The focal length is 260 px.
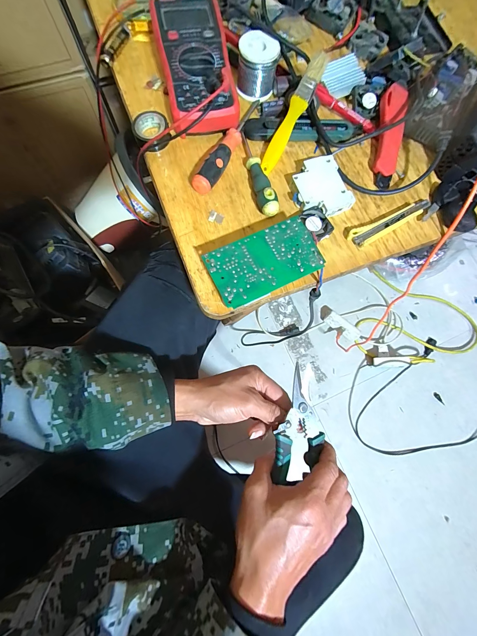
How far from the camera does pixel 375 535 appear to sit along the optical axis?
2.432ft

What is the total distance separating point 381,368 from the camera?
839 mm

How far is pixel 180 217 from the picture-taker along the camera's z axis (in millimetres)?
332

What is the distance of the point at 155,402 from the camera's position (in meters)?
0.302

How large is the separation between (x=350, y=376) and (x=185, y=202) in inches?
29.12

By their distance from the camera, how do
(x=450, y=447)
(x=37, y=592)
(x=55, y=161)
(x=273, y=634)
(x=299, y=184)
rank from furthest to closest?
1. (x=450, y=447)
2. (x=55, y=161)
3. (x=299, y=184)
4. (x=273, y=634)
5. (x=37, y=592)

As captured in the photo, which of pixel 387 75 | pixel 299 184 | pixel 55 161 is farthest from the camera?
pixel 55 161

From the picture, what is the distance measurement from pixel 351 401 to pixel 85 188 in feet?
3.321

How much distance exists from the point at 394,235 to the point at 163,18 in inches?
15.90

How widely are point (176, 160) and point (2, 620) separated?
1.448 feet

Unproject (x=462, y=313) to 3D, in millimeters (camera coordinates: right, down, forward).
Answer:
(764, -17, 904)

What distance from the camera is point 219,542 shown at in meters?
0.352

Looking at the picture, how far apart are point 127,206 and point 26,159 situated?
247 millimetres

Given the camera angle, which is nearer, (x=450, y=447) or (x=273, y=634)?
(x=273, y=634)

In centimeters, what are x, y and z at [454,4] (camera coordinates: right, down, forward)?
(37.2, -54.0, 45.6)

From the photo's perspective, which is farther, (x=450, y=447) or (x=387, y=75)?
(x=450, y=447)

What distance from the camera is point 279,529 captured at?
251 mm

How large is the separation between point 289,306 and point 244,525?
69.0cm

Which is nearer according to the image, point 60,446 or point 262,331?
point 60,446

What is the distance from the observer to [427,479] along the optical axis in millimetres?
772

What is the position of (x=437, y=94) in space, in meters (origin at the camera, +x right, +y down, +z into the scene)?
(0.261, -0.293, 0.347)

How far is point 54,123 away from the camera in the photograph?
0.584 m

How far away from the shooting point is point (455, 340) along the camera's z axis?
87.7 cm
